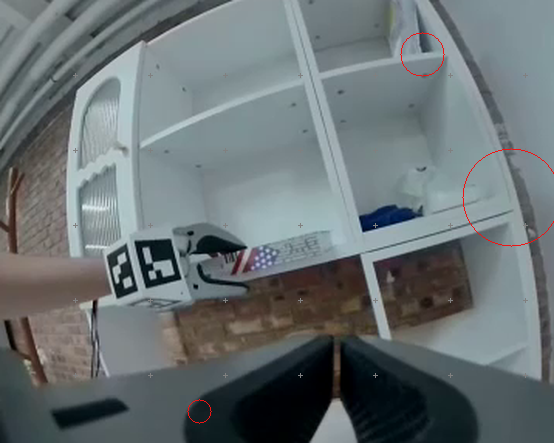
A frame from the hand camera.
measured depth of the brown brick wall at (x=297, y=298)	27.0 inches
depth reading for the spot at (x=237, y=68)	27.4 inches
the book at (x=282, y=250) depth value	14.9 inches
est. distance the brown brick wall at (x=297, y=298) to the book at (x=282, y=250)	14.3 inches
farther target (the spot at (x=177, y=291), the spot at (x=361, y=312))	The spot at (x=361, y=312)
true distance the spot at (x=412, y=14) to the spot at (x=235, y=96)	21.5 inches
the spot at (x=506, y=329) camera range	11.8 inches
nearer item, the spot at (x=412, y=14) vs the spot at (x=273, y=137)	The spot at (x=412, y=14)
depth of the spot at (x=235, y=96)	27.9 inches
